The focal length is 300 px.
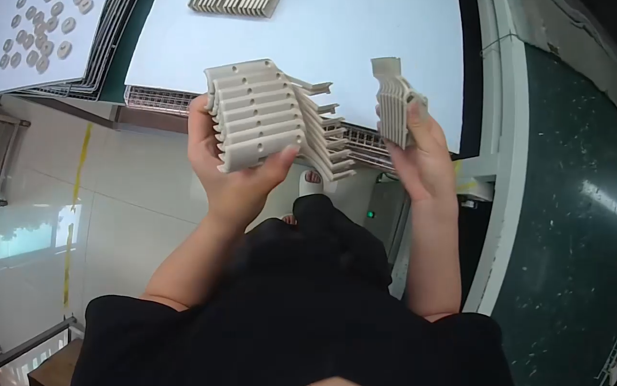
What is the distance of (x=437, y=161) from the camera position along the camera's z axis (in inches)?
11.66

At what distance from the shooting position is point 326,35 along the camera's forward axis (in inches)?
17.50

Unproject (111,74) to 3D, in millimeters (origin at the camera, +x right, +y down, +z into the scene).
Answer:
(-409, -256, 488)

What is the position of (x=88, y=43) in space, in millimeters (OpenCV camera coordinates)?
(-389, -278, 377)

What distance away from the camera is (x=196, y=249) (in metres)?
0.275

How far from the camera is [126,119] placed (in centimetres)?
133.3

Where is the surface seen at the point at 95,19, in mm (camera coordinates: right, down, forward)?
(-385, -334, 374)

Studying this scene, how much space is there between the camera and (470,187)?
2.225 feet

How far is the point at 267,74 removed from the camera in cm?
19.6

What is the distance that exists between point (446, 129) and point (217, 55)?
0.405m

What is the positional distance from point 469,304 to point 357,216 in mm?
862

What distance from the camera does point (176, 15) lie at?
418mm

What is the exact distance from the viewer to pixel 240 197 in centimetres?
21.9

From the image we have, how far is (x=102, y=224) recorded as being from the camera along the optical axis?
138.0cm
